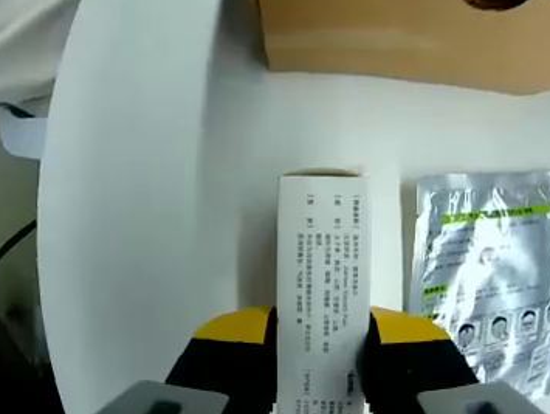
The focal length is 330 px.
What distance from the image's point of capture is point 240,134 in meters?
0.16

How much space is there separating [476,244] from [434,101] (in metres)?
0.08

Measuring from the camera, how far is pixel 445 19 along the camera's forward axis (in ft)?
0.29

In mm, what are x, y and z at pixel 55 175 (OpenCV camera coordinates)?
(-137, -14, 168)

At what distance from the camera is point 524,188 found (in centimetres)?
14.8

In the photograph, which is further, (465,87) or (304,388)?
(465,87)

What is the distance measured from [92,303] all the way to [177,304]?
0.06 metres

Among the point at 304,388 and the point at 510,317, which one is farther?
the point at 510,317

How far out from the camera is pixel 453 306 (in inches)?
5.88

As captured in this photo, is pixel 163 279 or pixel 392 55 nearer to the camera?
pixel 392 55

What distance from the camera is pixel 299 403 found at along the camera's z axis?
0.09 m

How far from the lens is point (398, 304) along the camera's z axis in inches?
6.11

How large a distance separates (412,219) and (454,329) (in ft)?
0.22

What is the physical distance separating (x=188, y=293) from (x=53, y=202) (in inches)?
4.00

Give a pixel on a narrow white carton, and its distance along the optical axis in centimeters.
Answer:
[318, 320], 9.6 centimeters

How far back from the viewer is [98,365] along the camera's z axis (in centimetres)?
16.6

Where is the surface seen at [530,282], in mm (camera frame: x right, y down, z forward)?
(149, 52, 148)

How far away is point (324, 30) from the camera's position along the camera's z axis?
0.11 m
